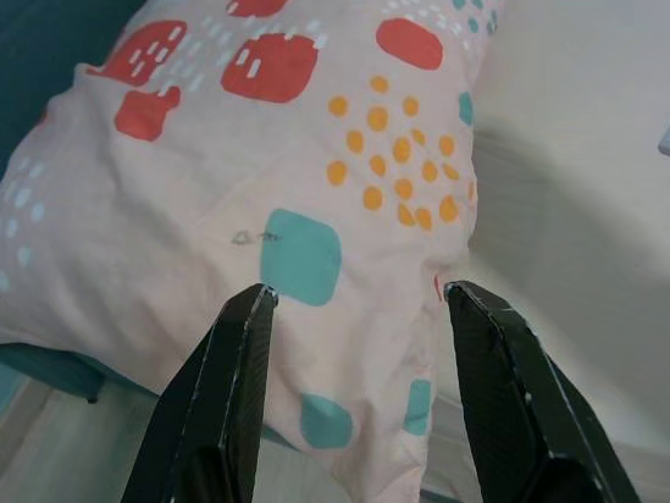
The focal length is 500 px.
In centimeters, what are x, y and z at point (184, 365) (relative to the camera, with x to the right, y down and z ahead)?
(-2.4, 1.9, 8.2)

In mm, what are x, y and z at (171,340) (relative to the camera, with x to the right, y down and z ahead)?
(-96, 52, 296)

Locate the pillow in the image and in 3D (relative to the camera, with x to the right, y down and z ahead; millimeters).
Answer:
(299, 186), at (-20, -39, 297)

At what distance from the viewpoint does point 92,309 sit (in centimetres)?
31.2

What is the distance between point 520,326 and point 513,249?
0.315 m

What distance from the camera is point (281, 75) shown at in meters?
0.335

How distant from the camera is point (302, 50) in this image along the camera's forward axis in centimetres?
34.8

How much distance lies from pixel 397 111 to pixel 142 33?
0.230m

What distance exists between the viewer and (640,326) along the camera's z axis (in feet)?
1.106

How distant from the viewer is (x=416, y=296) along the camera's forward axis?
29.4cm

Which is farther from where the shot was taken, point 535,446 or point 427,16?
point 427,16

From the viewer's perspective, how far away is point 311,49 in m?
0.349

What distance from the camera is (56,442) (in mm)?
785

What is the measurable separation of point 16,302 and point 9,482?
0.582 metres

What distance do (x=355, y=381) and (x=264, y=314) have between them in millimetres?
186

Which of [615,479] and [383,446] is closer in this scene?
[615,479]

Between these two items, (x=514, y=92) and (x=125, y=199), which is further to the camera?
(x=514, y=92)

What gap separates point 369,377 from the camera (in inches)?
10.96
